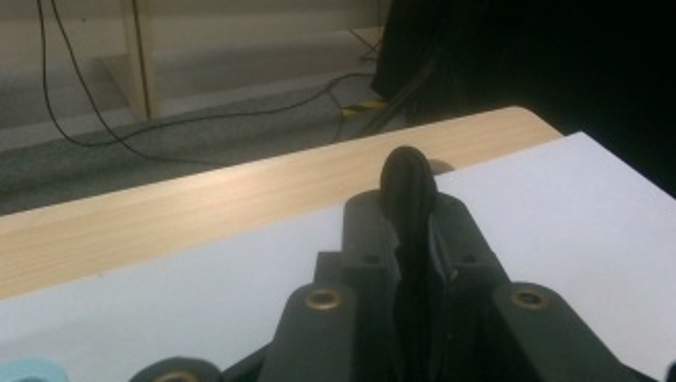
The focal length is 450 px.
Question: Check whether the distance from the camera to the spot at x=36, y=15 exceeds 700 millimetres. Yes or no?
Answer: yes

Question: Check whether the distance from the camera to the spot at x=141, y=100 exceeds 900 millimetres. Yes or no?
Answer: yes

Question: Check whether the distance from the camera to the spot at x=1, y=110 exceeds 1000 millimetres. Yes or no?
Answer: yes

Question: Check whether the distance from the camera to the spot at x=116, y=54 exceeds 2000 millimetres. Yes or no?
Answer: no

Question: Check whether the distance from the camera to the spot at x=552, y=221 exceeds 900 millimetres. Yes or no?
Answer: no

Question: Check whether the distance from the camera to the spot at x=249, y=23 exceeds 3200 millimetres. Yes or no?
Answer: no

